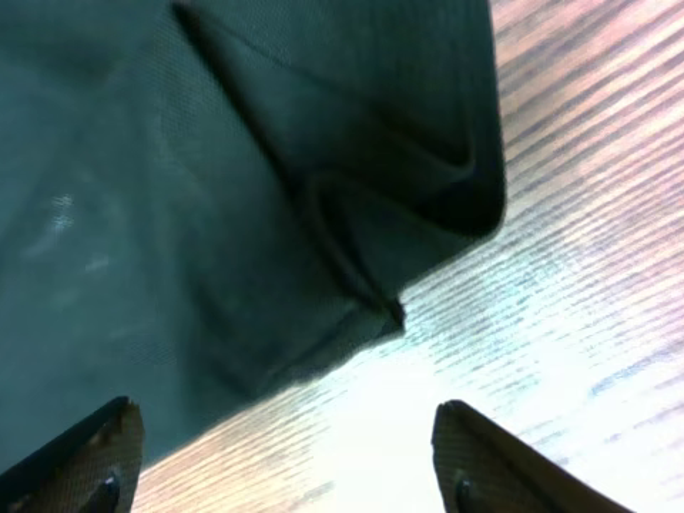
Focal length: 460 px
What translation of the gripper, in its own frame, lands the fingertips on the dark fabric near column 158, row 184? Reply in plain English. -> The TCP reaches the dark fabric near column 158, row 184 after a tool-frame translation of 3.7 centimeters left, 3.4 centimeters up and 5.9 centimeters forward.
